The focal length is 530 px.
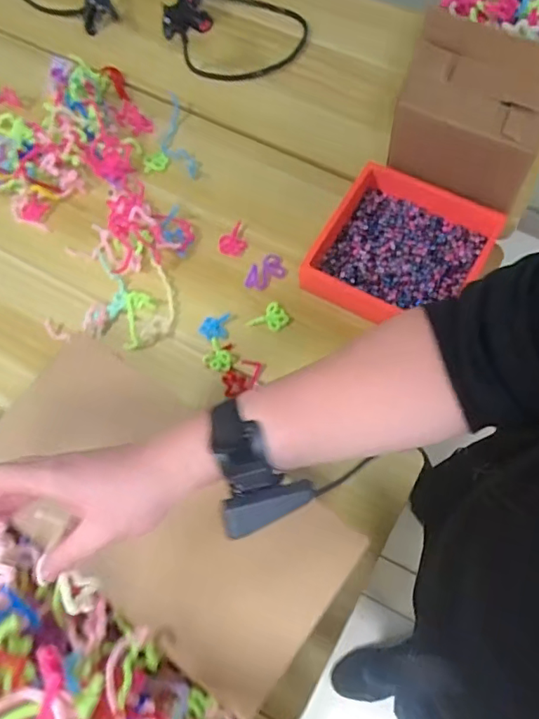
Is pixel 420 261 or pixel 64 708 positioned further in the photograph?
pixel 420 261

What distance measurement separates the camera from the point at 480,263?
0.896m

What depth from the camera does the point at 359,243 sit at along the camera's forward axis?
92.0 cm

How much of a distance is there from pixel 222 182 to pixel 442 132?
41.6cm

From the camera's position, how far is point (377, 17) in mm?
1274

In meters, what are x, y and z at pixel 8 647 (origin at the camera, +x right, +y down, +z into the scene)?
(-0.244, 0.270, 0.488)

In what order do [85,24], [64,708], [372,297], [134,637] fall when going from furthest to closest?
1. [85,24]
2. [372,297]
3. [134,637]
4. [64,708]

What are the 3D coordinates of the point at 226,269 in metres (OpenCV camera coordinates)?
(-0.074, -0.155, 0.958)

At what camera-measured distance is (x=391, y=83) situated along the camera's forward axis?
1069 millimetres

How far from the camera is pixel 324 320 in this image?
87.8 centimetres

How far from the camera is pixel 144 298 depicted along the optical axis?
897 mm

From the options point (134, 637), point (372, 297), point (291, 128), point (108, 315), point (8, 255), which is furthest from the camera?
point (291, 128)

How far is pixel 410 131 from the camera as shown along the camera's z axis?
2.808 ft

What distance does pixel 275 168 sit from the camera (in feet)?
3.452

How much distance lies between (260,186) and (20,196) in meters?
0.434

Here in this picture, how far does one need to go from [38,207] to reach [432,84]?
0.707m

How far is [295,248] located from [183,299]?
216 millimetres

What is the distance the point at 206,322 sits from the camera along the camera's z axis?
2.894 ft

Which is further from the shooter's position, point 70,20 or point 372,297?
point 70,20

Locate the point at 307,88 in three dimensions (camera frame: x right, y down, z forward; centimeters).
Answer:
(8.0, -54.4, 113.5)

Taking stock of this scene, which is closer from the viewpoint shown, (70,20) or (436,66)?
(436,66)

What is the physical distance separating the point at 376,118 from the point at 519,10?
292 millimetres

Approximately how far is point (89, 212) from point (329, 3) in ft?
2.621
